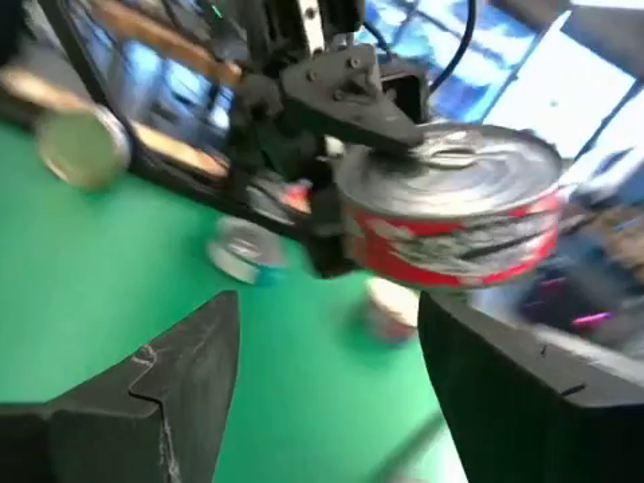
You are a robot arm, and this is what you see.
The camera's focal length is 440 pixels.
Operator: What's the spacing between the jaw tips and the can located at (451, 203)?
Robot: 8 centimetres
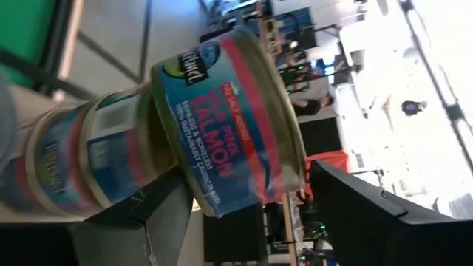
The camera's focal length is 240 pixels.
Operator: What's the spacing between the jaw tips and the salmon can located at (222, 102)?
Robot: 4 centimetres
